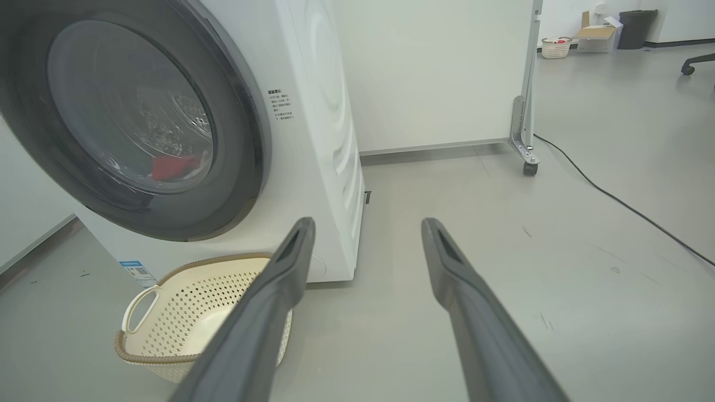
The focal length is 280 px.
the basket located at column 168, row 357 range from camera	16.9 inches
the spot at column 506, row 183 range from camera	36.6 inches
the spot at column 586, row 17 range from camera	92.6 inches
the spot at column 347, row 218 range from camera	24.9 inches
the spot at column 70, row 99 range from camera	17.7 inches
